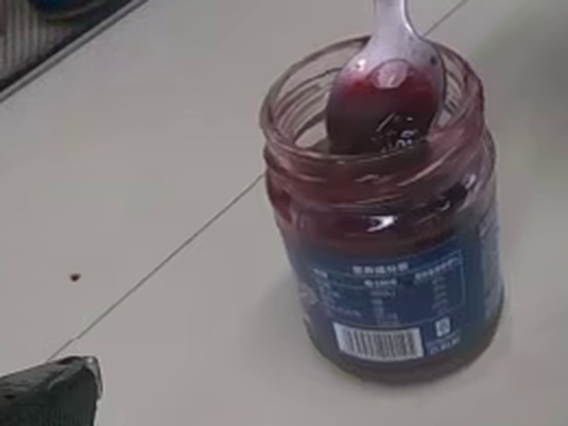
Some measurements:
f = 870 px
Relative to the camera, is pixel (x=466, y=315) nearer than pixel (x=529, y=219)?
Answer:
Yes.
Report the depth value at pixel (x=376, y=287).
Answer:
Approx. 211 mm.
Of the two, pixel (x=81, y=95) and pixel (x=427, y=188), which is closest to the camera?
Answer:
Pixel (x=427, y=188).
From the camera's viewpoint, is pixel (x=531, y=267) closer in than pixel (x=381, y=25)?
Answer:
No.
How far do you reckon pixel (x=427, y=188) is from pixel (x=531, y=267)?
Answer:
Approx. 82 mm.
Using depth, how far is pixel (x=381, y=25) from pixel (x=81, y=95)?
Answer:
Approx. 226 mm.
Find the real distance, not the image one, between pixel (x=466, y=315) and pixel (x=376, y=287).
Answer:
Approx. 29 mm.
